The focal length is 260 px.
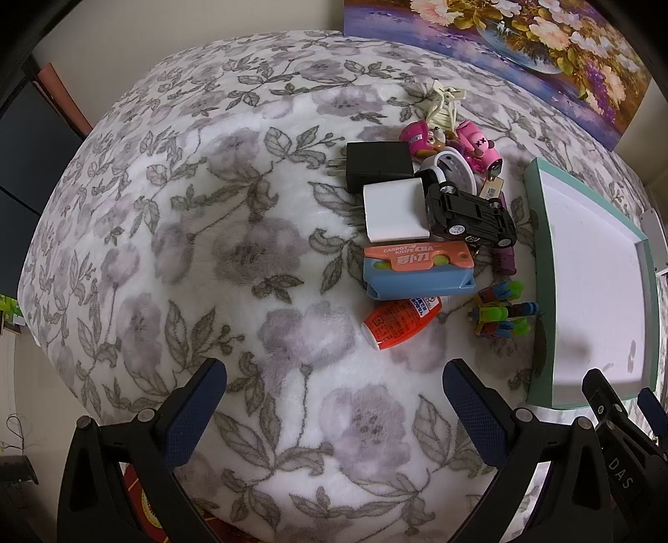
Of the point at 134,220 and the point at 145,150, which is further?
the point at 145,150

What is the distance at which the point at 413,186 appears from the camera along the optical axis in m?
0.170

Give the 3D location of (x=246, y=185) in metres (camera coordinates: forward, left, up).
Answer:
(0.208, 0.078, 0.091)

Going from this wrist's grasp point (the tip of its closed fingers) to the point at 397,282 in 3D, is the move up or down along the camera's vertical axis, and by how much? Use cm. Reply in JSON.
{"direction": "up", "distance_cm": 3.7}

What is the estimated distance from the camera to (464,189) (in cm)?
18.4

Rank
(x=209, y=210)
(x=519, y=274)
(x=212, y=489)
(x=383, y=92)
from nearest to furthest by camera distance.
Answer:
(x=212, y=489)
(x=519, y=274)
(x=209, y=210)
(x=383, y=92)

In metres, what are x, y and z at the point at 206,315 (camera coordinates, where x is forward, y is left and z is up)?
(0.180, 0.098, -0.022)

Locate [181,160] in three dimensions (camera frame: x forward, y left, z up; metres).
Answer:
(0.223, 0.168, 0.140)

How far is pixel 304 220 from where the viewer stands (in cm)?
19.6

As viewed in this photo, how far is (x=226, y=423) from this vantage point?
158 millimetres

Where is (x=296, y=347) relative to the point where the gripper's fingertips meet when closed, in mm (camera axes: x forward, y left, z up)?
(42, 25, -7)

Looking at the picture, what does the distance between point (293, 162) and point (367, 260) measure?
12.2 cm

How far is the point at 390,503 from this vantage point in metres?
0.137

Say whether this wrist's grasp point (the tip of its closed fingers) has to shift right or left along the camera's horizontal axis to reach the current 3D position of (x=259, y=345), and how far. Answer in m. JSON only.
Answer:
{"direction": "left", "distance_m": 0.052}

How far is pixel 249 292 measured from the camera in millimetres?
184

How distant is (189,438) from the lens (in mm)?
68

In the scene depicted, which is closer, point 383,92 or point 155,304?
point 155,304

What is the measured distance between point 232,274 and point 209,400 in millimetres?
117

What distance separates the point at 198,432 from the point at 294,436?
0.321ft

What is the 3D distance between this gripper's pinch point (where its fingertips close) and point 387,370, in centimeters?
5.6

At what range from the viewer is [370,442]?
15.2cm

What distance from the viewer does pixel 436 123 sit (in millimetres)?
220

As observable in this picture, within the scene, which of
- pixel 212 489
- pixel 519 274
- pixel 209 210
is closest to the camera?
pixel 212 489

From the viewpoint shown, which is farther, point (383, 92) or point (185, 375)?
point (383, 92)

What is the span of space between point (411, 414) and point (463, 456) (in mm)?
61

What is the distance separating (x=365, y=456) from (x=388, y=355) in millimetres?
75

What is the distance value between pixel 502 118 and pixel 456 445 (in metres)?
0.368
